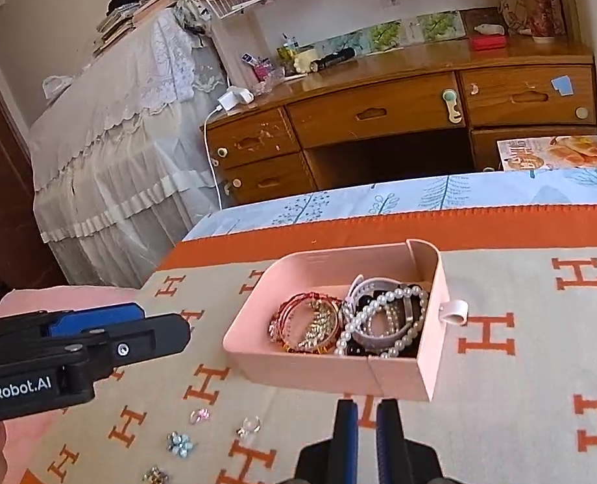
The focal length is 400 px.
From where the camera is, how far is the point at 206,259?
1.927ft

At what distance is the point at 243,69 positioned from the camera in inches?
57.24

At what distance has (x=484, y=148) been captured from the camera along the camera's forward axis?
92.6 cm

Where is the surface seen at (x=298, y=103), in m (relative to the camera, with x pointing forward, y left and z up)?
(1.102, 0.010, 0.400)

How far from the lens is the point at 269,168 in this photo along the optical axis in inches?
50.62

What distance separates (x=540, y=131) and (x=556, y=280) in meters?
0.715

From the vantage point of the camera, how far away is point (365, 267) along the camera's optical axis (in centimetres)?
37.4

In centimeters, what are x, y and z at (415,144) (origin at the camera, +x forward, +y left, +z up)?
(112.9, -33.8, 30.1)

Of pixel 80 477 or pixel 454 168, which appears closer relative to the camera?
pixel 80 477

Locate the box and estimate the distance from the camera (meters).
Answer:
(312,372), 0.289 meters

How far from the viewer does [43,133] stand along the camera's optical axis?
6.377 feet

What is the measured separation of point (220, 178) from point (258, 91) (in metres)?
0.338

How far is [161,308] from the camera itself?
529mm

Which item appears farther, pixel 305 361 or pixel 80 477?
pixel 80 477

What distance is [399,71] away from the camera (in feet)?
3.012

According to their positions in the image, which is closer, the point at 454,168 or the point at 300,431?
the point at 300,431

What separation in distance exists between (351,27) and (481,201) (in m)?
1.235

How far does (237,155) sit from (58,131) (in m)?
1.278
